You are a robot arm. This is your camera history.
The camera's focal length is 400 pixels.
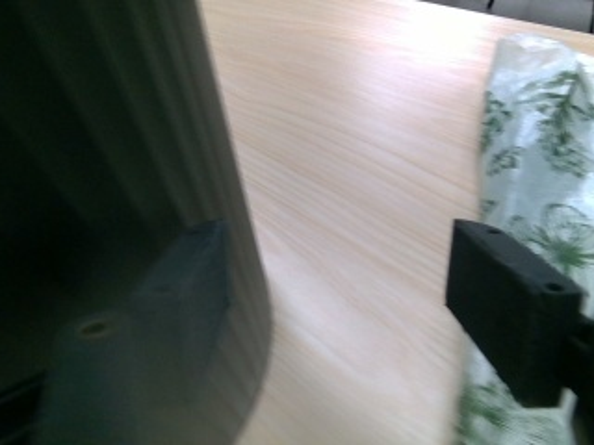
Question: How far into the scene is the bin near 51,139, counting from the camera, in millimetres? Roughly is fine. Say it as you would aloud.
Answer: Eighty-three millimetres.

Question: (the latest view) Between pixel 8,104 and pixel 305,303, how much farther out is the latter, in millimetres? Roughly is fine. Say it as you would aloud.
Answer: One hundred forty-six millimetres.

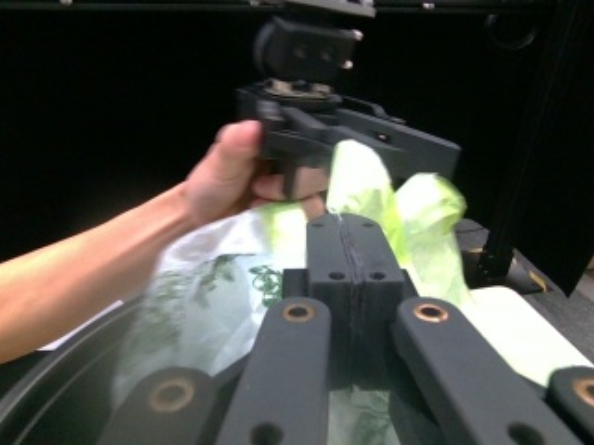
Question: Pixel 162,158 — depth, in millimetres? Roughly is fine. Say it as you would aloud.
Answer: One thousand two hundred seventy-three millimetres.

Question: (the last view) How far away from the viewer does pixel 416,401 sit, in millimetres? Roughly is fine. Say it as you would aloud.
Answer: Sixty-eight millimetres.

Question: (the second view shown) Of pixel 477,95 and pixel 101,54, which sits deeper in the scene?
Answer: Pixel 477,95.

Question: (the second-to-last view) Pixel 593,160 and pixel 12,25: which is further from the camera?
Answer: Pixel 593,160.

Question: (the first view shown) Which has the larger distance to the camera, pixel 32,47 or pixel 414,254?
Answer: Pixel 414,254.

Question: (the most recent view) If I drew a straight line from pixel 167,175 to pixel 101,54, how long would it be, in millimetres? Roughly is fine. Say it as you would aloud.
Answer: Three hundred eighty-eight millimetres.

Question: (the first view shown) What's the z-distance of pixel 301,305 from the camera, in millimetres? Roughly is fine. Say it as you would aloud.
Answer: Two hundred twenty millimetres.

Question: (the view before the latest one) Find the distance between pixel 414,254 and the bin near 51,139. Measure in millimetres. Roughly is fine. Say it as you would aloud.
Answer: One hundred ninety-two millimetres.

